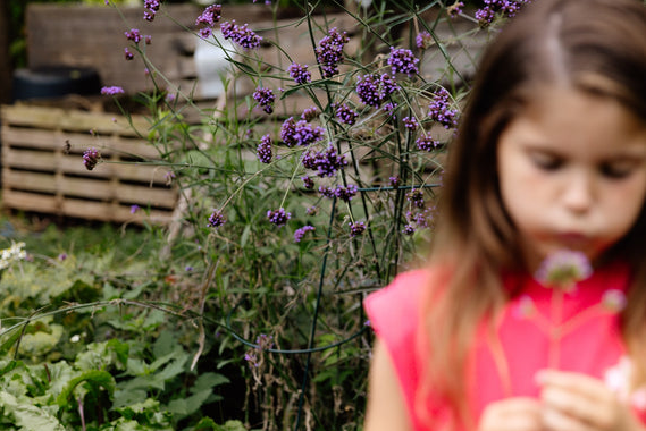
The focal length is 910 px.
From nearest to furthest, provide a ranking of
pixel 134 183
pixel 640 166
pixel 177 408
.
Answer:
pixel 640 166, pixel 177 408, pixel 134 183

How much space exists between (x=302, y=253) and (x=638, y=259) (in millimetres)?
1344

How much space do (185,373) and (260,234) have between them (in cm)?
49

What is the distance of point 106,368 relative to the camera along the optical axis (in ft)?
8.26

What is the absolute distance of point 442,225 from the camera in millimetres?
1120

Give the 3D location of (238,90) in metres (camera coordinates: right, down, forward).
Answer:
(-0.53, -0.80, 5.81)

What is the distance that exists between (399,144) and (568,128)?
119 centimetres

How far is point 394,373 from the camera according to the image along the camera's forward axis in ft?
3.55

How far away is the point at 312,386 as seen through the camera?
244 centimetres

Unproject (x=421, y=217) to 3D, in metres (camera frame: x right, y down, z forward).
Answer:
(0.23, 0.00, 2.09)

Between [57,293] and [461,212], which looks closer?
[461,212]

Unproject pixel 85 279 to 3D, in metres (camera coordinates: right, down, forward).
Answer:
(-0.75, 0.20, 2.88)

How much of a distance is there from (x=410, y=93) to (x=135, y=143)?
3789 millimetres

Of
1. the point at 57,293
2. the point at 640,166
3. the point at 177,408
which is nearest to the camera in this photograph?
the point at 640,166

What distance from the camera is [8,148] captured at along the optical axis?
6.77 m

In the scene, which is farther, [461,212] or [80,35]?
[80,35]

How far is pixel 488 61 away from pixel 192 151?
170 centimetres

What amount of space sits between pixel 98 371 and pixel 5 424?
9.6 inches

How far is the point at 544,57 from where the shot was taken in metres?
0.97

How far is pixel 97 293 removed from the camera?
288cm

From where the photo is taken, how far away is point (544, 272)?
935 millimetres

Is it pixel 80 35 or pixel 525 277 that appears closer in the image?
pixel 525 277

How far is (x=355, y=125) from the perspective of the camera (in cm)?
216
